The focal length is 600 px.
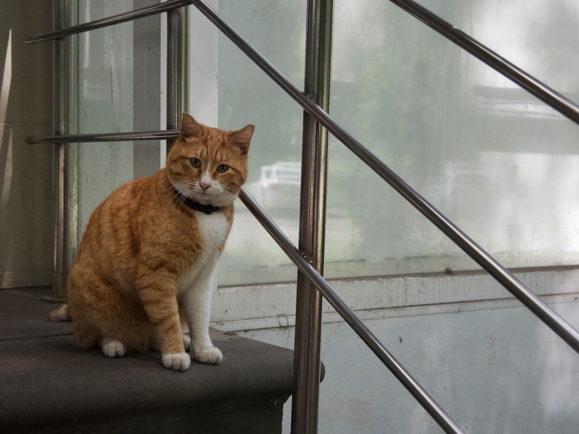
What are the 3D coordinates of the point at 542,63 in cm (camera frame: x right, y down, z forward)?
(142, -86, 337)

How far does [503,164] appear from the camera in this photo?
3.26 metres

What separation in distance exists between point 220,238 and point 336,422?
1.79 m

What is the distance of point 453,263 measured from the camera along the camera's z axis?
3.10 metres

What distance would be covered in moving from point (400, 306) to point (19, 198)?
68.6 inches

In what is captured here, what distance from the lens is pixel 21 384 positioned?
1026 mm

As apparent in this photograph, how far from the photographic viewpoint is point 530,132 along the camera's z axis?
3352 millimetres

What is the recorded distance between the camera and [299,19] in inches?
98.0

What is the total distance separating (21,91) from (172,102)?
43.9 inches

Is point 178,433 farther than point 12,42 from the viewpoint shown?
No

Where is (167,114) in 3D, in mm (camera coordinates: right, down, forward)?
(-318, -268, 1570)

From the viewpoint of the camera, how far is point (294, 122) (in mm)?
2500

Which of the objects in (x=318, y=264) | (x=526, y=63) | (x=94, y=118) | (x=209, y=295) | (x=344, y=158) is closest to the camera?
(x=318, y=264)

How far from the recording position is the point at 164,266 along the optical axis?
4.06ft

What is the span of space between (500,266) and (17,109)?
83.9 inches

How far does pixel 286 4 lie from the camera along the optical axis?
2457 millimetres

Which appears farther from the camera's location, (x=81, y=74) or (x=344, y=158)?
(x=344, y=158)

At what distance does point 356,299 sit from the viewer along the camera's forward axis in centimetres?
271

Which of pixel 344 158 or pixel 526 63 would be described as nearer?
pixel 344 158

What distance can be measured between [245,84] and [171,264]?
128 centimetres

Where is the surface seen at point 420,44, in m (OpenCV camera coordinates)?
(0.63, -0.83, 2.91)

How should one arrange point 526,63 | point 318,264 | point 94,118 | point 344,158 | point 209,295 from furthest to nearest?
point 526,63
point 344,158
point 94,118
point 209,295
point 318,264

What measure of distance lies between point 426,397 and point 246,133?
70 centimetres
